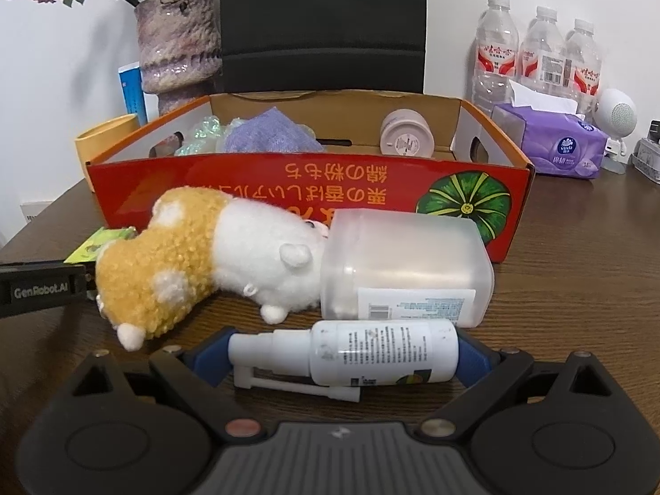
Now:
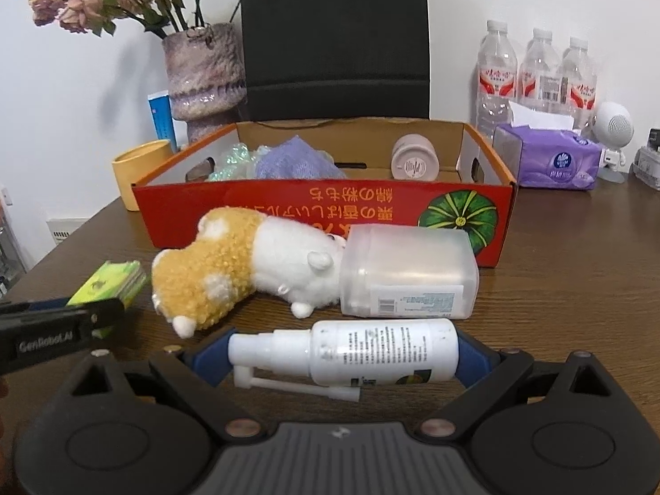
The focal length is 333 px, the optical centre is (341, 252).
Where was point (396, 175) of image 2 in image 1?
[387, 153]
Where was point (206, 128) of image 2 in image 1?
[177, 102]
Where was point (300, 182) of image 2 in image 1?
[275, 157]
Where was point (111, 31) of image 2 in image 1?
[81, 0]
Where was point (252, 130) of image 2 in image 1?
[226, 102]
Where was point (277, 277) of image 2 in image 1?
[243, 275]
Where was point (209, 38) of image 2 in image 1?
[184, 4]
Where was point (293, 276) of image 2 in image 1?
[262, 274]
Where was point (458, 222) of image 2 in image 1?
[464, 210]
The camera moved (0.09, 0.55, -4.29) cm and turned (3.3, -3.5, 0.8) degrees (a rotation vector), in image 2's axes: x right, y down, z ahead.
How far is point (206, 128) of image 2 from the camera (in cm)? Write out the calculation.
Same point in image 1: (177, 102)
Lens distortion: too large to triangulate
Depth by eye ≈ 47.9 cm
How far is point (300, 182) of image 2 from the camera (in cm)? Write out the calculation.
Same point in image 1: (275, 157)
Lens distortion: small
Corrected for the turn = (275, 157) rotated by (-3.3, 3.5, -0.8) degrees = (296, 179)
Disparity in x = 296 - 300 = -4 px, too small to triangulate
Depth by eye ≈ 23.3 cm
